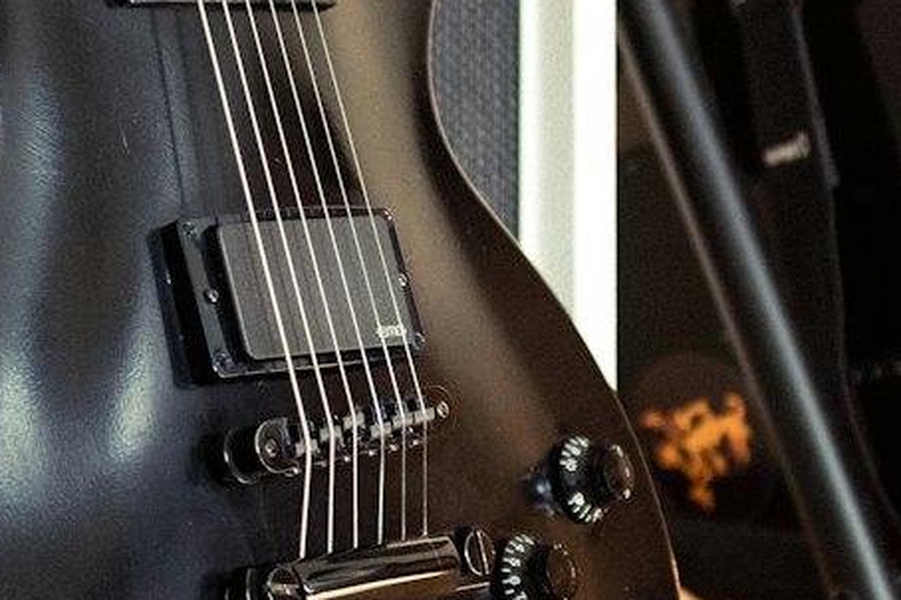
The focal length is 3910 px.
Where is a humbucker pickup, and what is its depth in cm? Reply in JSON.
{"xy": [296, 289], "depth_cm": 117.2}
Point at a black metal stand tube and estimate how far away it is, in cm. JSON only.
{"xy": [796, 422], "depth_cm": 154.2}
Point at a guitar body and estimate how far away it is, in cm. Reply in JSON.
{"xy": [110, 533], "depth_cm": 111.8}
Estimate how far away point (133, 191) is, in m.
1.158
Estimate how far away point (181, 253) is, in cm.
115.7
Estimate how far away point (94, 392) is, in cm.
112.9
